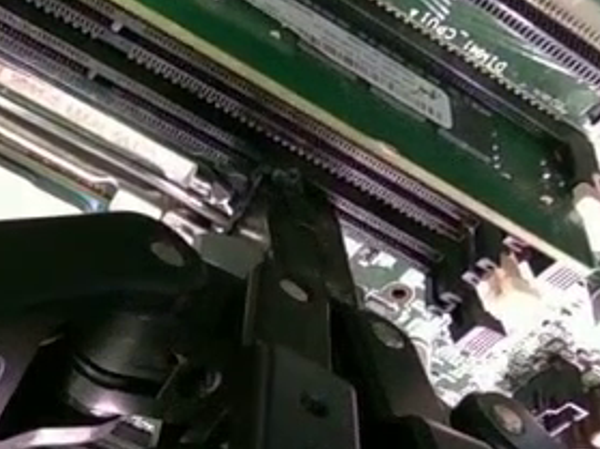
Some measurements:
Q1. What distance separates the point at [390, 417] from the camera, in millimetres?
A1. 106 mm

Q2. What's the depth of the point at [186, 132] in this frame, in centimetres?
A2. 14.9 cm

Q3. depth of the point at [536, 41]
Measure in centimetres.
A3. 12.6 cm

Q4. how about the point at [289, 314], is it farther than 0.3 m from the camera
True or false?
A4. False

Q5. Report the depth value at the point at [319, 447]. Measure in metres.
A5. 0.085 m

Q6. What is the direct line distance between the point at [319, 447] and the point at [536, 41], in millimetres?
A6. 70 mm

